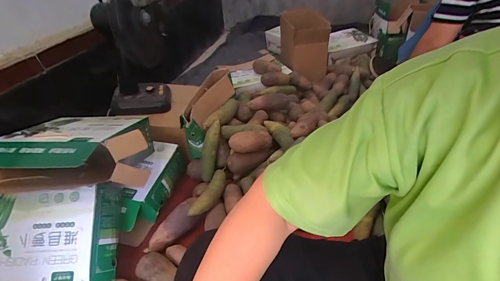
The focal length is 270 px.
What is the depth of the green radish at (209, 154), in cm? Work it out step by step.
Opposite edges: (215, 120), (205, 181)
Real span ≈ 22.1 cm
Span in pixels = √((215 - 205)² + (181 - 120)²) = 62 px
Distance from the camera = focal length × real span / span in pixels = 270 × 22.1 / 62 = 96.2 cm
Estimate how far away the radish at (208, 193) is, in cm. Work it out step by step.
Opposite edges: (223, 169), (190, 216)
Real span ≈ 18.8 cm
Span in pixels = √((223 - 190)² + (216 - 169)²) = 57 px
Distance from the camera = focal length × real span / span in pixels = 270 × 18.8 / 57 = 89.1 cm
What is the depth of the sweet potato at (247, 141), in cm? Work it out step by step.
Opposite edges: (228, 142), (272, 138)
Real span ≈ 16.0 cm
Span in pixels = √((272 - 228)² + (142 - 138)²) = 44 px
Distance from the camera = focal length × real span / span in pixels = 270 × 16.0 / 44 = 98.2 cm
